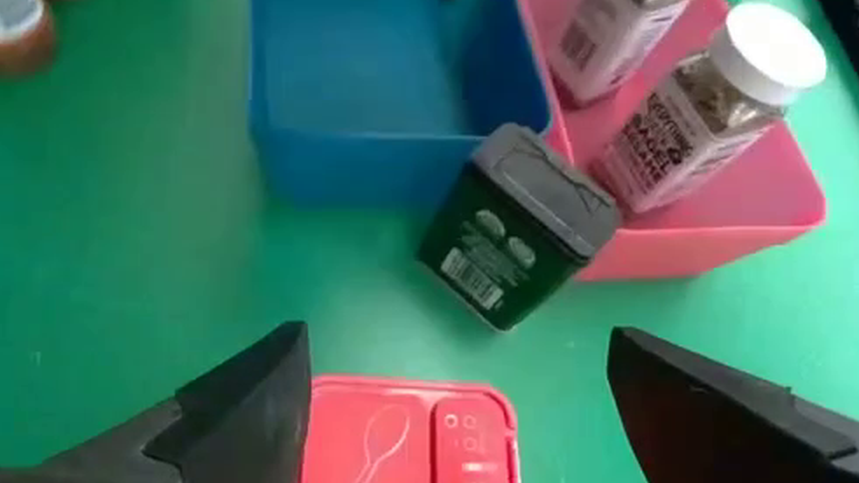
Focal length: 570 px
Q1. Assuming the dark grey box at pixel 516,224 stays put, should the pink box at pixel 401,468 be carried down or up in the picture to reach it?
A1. Up.

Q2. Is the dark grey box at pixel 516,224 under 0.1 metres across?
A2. Yes.

